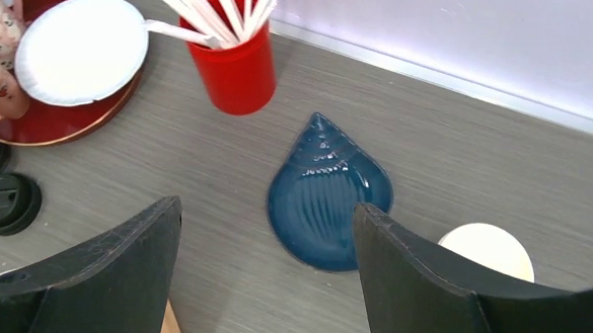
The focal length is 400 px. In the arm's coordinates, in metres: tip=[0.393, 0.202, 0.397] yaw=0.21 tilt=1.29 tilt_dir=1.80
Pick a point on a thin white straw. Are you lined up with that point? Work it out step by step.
Thin white straw: pixel (228, 7)
Where the gripper would land if lowered vertically: (292, 302)
Gap right in the picture: about -0.072 m
Gap up in the picture: about 0.338 m
Picture right, in the arm's axes = (cos(yaw), sin(yaw)) = (cos(0.21), sin(0.21)) = (0.978, 0.208)
Picture up, in the arm's axes = (-sin(yaw), cos(yaw)) = (-0.208, 0.978)
Move = gap right * picture right + gap up * picture up = -0.072 * (0.978, 0.208) + 0.338 * (-0.208, 0.978) = (-0.141, 0.316) m
Goal = tip + move = (0.393, 0.202) + (-0.141, 0.316) = (0.252, 0.518) m
Length of the move = sqrt((-0.141)^2 + 0.316^2) = 0.346 m
Lined up (within 0.02 m)? 0.346 >= 0.02, so no
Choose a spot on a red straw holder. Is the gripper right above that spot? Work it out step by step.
Red straw holder: pixel (237, 74)
Where the gripper would land if lowered vertically: (292, 302)
Gap right in the picture: about -0.062 m
Gap up in the picture: about 0.264 m
Picture right, in the arm's axes = (cos(yaw), sin(yaw)) = (cos(0.21), sin(0.21)) = (0.978, 0.208)
Picture up, in the arm's axes = (-sin(yaw), cos(yaw)) = (-0.208, 0.978)
Move = gap right * picture right + gap up * picture up = -0.062 * (0.978, 0.208) + 0.264 * (-0.208, 0.978) = (-0.116, 0.245) m
Goal = tip + move = (0.393, 0.202) + (-0.116, 0.245) = (0.277, 0.447) m
Length of the move = sqrt((-0.116)^2 + 0.245^2) = 0.271 m
Lined up (within 0.02 m)? 0.271 >= 0.02, so no
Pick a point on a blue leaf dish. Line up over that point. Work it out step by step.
Blue leaf dish: pixel (327, 175)
Where the gripper would land if lowered vertically: (292, 302)
Gap right in the picture: about 0.049 m
Gap up in the picture: about 0.159 m
Picture right, in the arm's axes = (cos(yaw), sin(yaw)) = (cos(0.21), sin(0.21)) = (0.978, 0.208)
Picture up, in the arm's axes = (-sin(yaw), cos(yaw)) = (-0.208, 0.978)
Move = gap right * picture right + gap up * picture up = 0.049 * (0.978, 0.208) + 0.159 * (-0.208, 0.978) = (0.015, 0.166) m
Goal = tip + move = (0.393, 0.202) + (0.015, 0.166) = (0.408, 0.368) m
Length of the move = sqrt(0.015^2 + 0.166^2) = 0.167 m
Lined up already (within 0.02 m)? 0.167 >= 0.02, so no
